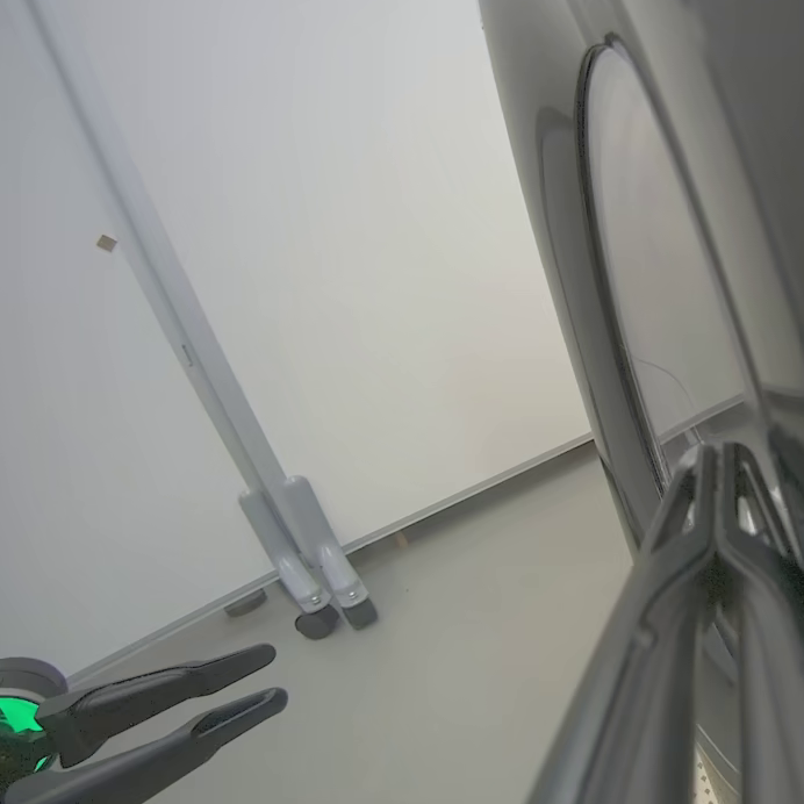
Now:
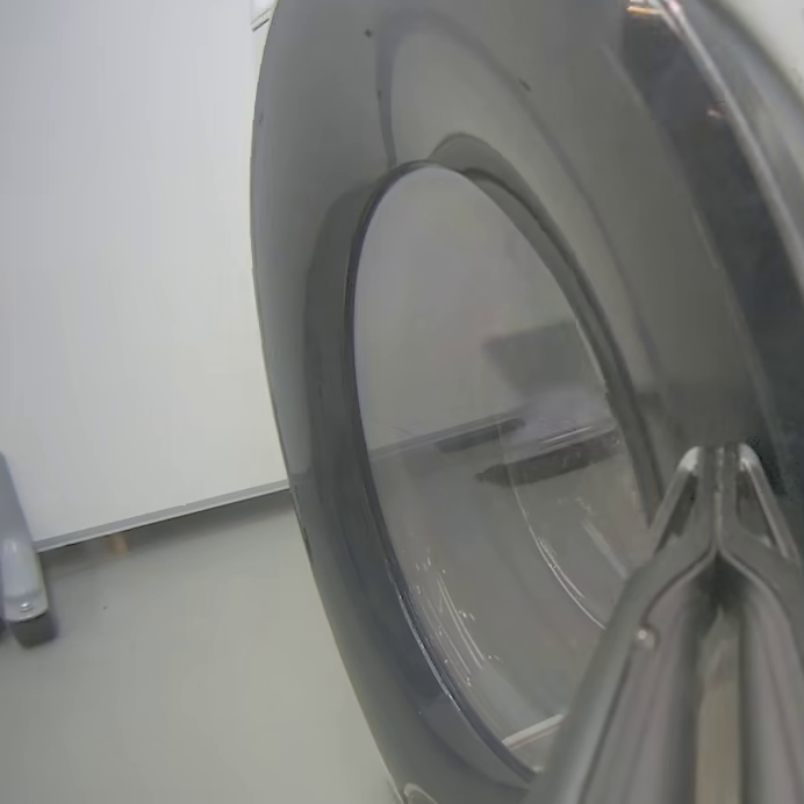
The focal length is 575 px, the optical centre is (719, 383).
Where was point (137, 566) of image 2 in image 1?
[426, 552]
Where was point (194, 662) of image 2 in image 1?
[496, 615]
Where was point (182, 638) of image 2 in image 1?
[481, 599]
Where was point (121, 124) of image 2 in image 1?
[336, 190]
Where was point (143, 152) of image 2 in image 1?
[357, 210]
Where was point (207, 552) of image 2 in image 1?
[475, 533]
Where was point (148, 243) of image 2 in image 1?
[377, 286]
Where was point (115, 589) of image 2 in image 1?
[416, 571]
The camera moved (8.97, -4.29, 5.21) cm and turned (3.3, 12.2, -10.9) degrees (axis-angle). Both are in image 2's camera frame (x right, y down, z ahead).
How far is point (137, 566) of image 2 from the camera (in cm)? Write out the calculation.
Same point in image 1: (426, 552)
Lens distortion: too large to triangulate
Depth by eye ≈ 85.4 cm
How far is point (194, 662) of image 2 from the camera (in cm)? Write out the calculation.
Same point in image 1: (496, 615)
Lens distortion: too large to triangulate
Depth by eye ≈ 70.2 cm
